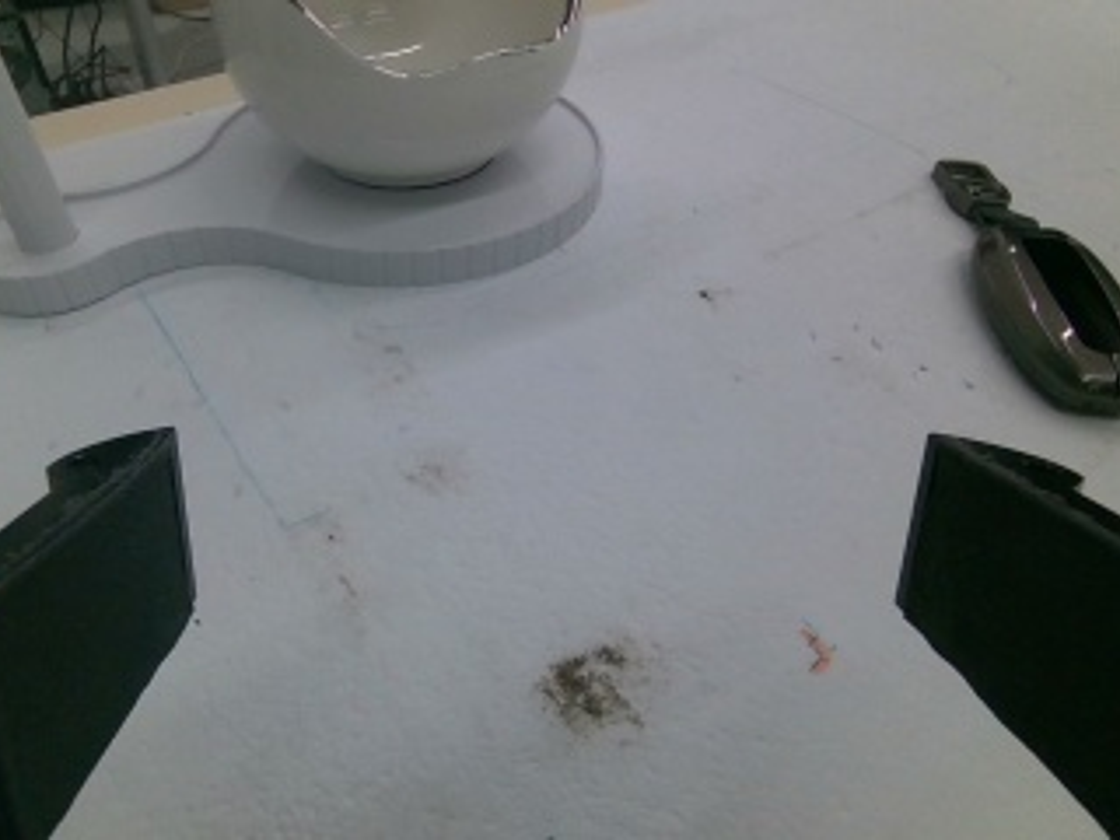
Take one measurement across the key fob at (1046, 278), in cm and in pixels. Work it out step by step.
Actual span ≈ 4.6 cm
Edge pixels: (983, 321), (1091, 249)
Span in the image = √((1091 - 983)² + (321 - 249)²) = 130 px
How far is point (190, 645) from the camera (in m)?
0.177
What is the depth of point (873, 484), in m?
0.212
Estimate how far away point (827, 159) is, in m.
0.348
